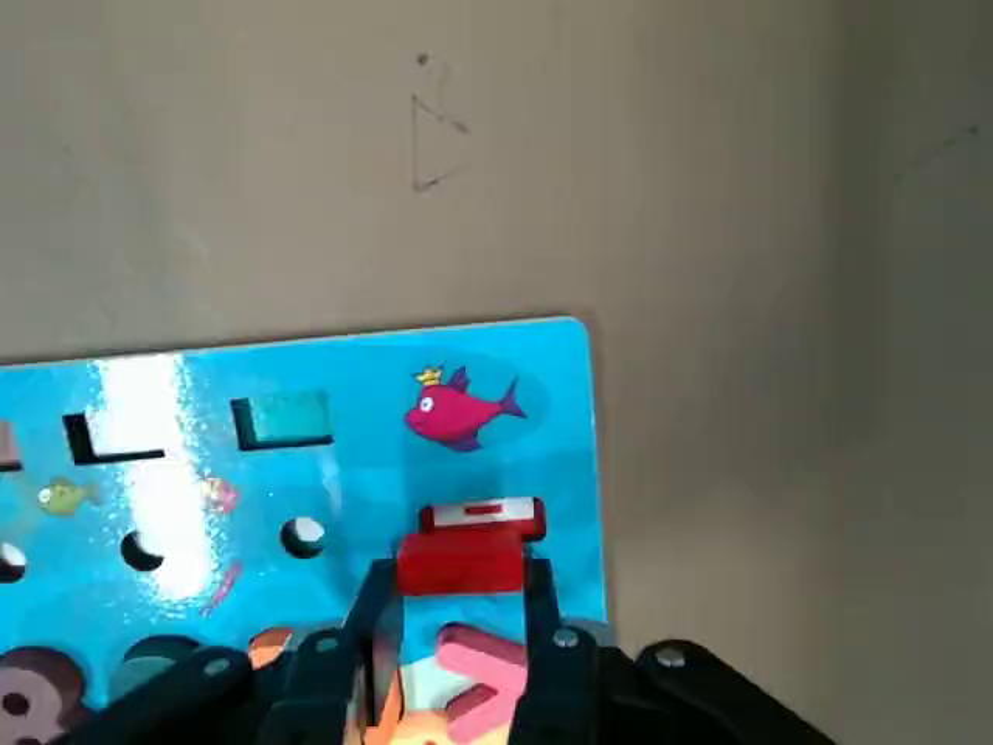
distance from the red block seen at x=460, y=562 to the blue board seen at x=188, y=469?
7.7 centimetres
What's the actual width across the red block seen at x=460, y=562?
1.5 centimetres
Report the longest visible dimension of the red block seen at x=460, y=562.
3.1 centimetres
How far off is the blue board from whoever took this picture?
16.0 centimetres
